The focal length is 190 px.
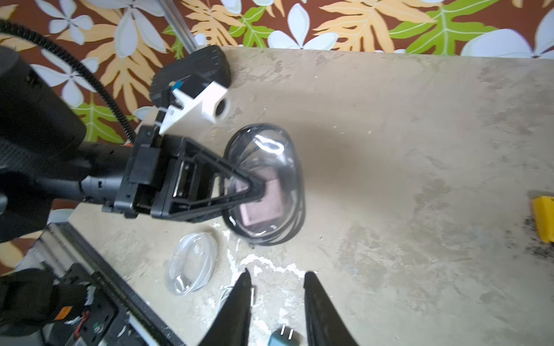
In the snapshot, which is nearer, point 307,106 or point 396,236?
point 396,236

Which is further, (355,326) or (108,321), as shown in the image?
(108,321)

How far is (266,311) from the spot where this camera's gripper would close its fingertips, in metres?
0.28

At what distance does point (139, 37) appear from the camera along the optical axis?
0.64 metres

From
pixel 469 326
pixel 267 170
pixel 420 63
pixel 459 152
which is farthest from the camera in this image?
pixel 420 63

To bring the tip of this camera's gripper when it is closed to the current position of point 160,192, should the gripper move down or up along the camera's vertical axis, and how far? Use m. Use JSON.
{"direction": "up", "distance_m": 0.036}

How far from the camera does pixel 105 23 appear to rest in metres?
0.56

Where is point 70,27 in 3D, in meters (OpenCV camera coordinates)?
(-0.535, -0.352, 0.505)

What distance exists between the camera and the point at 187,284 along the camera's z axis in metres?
0.38

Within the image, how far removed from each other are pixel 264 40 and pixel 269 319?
0.70 meters

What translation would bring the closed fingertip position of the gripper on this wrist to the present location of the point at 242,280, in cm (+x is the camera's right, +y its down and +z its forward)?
(-1.5, -0.6, -0.9)

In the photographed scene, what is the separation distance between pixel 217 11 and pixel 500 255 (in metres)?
0.85

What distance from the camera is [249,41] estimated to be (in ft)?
2.18

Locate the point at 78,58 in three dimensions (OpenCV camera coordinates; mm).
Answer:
(-540, -292, 531)

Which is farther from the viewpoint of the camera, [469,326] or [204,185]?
[469,326]

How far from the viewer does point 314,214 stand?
1.199 ft

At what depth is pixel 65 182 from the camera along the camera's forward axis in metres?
0.17

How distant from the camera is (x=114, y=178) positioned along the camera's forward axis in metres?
0.17

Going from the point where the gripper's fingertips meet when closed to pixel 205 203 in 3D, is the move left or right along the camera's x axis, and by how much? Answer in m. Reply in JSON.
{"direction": "left", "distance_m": 0.060}

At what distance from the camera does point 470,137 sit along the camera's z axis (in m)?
0.34

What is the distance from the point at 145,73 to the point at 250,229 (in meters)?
0.77

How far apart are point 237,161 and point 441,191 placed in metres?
0.34

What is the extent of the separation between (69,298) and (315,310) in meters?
0.55

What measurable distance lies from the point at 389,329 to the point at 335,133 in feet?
1.07

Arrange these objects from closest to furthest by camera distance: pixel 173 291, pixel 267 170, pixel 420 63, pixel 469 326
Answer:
pixel 267 170, pixel 469 326, pixel 173 291, pixel 420 63

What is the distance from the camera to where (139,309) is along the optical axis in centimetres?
39.0

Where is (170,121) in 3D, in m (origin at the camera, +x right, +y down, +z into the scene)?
(-0.100, -0.045, 0.185)
